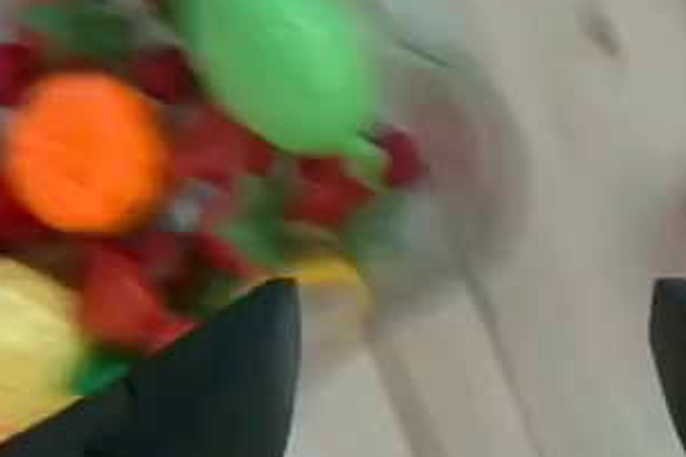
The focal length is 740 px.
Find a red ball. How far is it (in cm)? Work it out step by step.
Location: (7, 64)
Opposite edges: (10, 44), (10, 105)
Size in the image = 105 - 44 = 61 px
Actual size ≈ 2.1 cm
Distance = focal length * actual size / size in the image = 740 * 2.1 / 61 = 25.5 cm
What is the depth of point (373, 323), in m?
0.275
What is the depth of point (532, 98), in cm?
28.5
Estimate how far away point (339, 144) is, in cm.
23.5
